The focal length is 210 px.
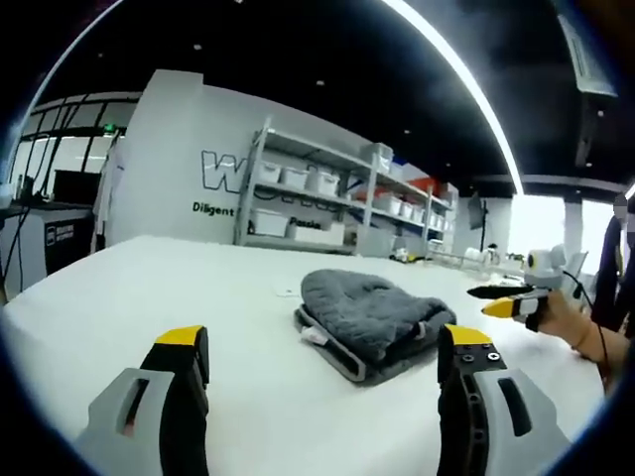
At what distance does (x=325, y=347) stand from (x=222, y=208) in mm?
2493

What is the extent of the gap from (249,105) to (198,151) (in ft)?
3.062

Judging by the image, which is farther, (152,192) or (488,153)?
(488,153)

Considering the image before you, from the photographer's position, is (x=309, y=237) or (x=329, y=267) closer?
(x=329, y=267)

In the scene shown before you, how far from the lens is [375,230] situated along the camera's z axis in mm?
2485

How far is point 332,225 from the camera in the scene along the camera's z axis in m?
2.694

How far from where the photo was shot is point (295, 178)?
7.506ft

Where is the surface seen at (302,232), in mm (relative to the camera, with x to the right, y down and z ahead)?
(-230, -56, 2448)

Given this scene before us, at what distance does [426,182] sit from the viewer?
4473 mm

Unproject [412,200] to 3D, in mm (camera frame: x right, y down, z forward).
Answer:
(1928, -779, 4168)

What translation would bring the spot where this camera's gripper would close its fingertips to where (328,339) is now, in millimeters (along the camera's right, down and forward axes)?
(10, 59, 83)

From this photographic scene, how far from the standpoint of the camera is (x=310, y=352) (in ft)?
0.677

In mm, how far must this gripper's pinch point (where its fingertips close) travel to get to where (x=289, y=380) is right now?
84

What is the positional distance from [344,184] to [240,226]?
1725 millimetres

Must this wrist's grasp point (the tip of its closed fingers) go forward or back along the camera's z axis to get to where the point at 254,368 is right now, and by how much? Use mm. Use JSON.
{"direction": "forward", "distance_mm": 35}

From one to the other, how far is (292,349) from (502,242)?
6529 millimetres

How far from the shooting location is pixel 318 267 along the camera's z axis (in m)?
0.730

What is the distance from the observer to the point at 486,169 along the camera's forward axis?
3450 mm

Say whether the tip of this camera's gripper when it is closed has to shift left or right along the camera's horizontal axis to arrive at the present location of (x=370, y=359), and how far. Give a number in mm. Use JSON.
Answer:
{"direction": "right", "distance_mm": 46}

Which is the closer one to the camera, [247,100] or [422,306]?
[422,306]

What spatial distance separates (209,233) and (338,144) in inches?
91.77

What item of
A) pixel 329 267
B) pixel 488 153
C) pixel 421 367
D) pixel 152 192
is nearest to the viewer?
pixel 421 367

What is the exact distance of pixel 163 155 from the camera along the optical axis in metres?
1.785

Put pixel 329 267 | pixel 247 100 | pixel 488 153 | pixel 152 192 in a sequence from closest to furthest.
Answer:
1. pixel 329 267
2. pixel 152 192
3. pixel 247 100
4. pixel 488 153

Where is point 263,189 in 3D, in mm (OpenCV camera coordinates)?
(-741, -601, 2556)

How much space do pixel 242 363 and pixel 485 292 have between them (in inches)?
15.66

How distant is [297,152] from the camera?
8.469 feet
